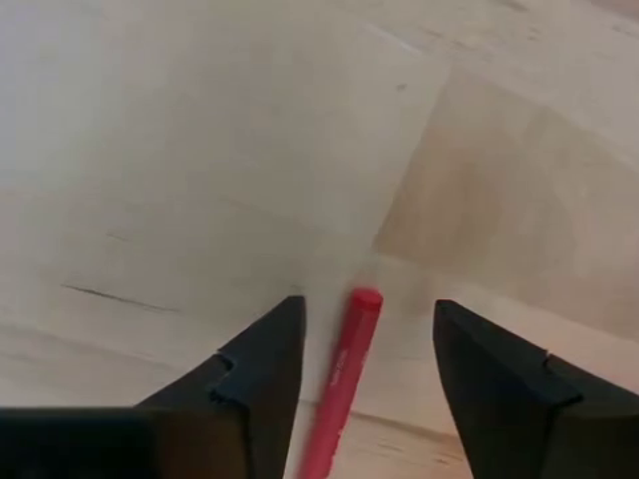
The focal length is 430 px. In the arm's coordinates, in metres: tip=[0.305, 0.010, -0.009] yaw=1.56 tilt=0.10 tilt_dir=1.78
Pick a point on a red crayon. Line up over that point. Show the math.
Red crayon: at (366, 298)
Going straight down, the gripper lands at: (374, 316)
Offset right in the picture ≈ -0.002 m
Offset up in the picture ≈ 0.006 m
Picture right, in the arm's axes = (cos(yaw), sin(yaw)) = (cos(1.56), sin(1.56)) = (0.011, 1.000)
Picture up, in the arm's axes = (-sin(yaw), cos(yaw)) = (-1.000, 0.011)
Move = offset right × picture right + offset up × picture up = -0.002 × (0.011, 1.000) + 0.006 × (-1.000, 0.011) = (-0.006, -0.002) m
Target = tip + move = (0.305, 0.010) + (-0.006, -0.002) = (0.299, 0.008) m
Distance to move = √((-0.006)² + (-0.002)²) = 0.006 m
Lined up before moving (within 0.02 m)? 0.006 < 0.02, so yes
